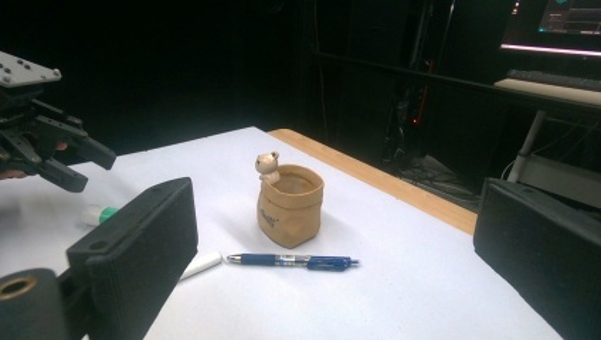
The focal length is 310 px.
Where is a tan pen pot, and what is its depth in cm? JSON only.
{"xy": [291, 199], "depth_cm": 33.8}
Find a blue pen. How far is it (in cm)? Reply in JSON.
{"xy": [332, 264], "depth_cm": 34.6}
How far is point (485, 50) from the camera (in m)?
1.729
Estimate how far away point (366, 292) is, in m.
0.321
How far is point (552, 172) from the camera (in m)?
1.421
